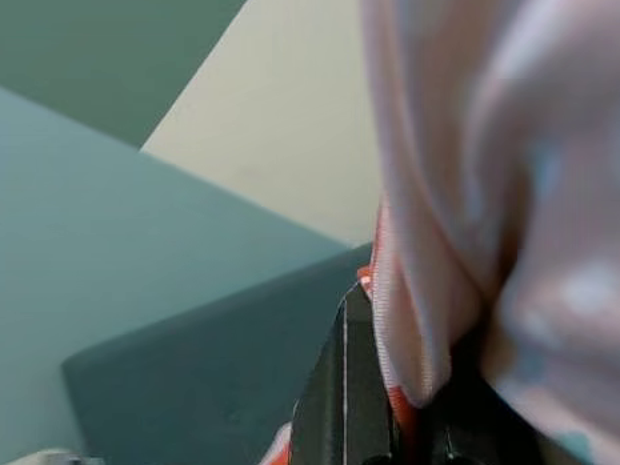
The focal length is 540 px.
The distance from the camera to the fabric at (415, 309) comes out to 0.065 m.
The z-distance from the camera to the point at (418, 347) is 0.068 m.
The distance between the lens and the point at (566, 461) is 0.065 m.
